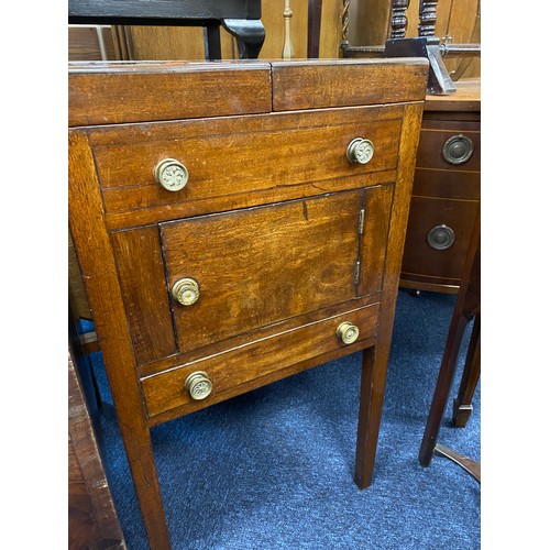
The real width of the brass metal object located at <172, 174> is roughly 4.2 centimetres.
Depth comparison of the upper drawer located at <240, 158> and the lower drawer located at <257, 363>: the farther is the lower drawer.
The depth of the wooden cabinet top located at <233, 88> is 81.0 centimetres.
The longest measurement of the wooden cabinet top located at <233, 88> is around 43.5 centimetres.
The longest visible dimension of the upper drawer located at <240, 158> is 38.6 centimetres.
